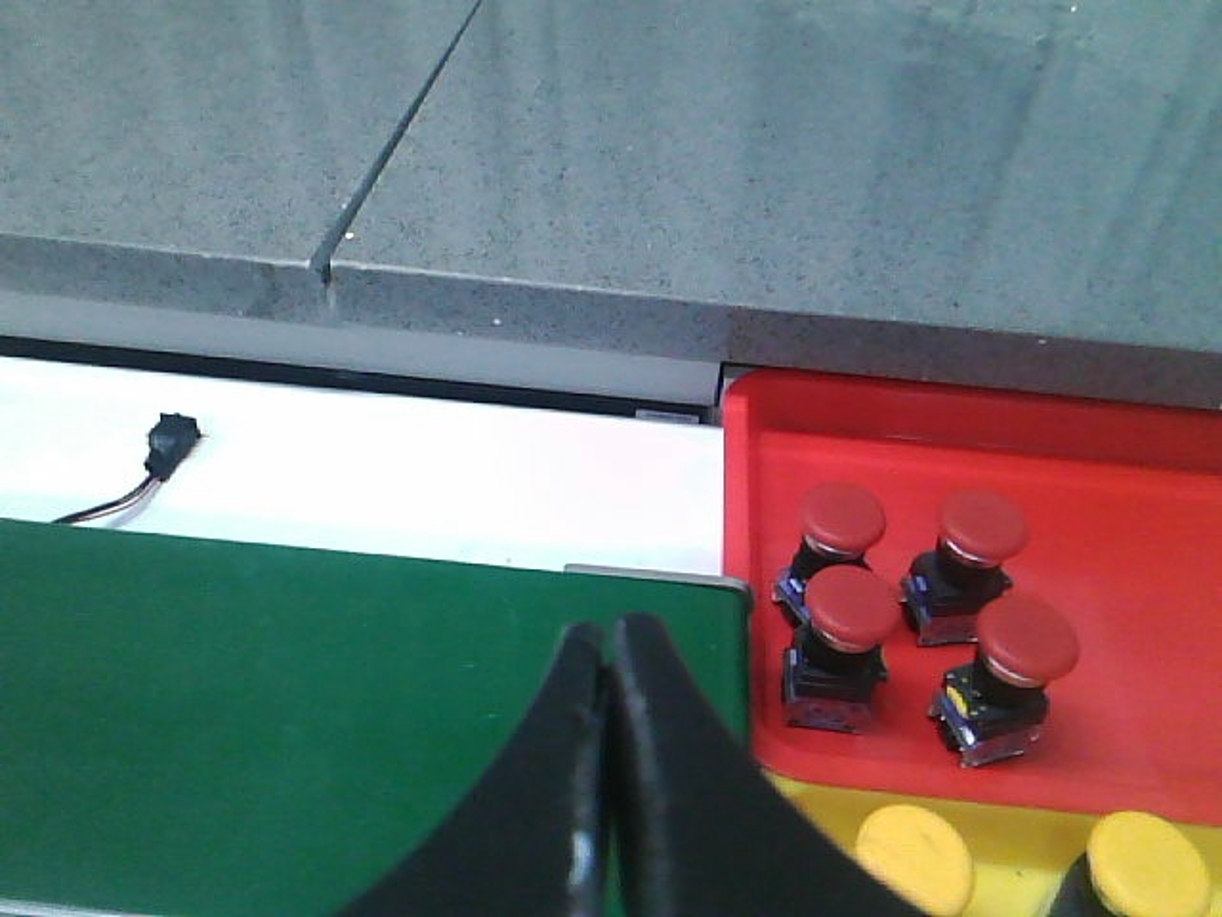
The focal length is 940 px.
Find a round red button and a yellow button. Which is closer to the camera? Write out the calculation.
Round red button: at (854, 606), depth ≈ 37.4 cm
Yellow button: at (1148, 870), depth ≈ 30.2 cm
Comparison: 30.2 < 37.4
Answer: yellow button
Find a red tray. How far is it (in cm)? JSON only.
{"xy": [1117, 482], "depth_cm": 53.9}
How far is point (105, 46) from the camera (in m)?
0.69
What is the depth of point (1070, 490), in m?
0.53
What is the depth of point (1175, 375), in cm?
49.6
